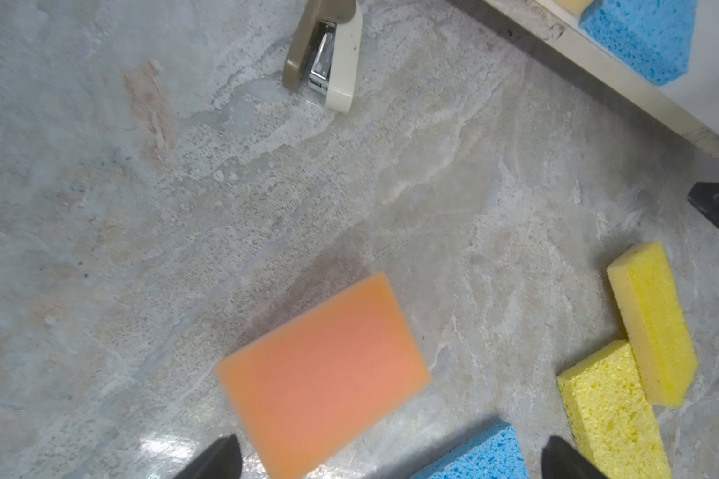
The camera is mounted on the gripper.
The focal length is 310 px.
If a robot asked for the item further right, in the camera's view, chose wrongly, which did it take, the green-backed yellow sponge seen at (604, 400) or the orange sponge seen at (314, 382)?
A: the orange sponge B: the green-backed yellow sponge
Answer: A
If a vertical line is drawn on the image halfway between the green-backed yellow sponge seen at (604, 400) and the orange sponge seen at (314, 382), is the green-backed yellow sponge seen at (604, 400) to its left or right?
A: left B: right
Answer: B
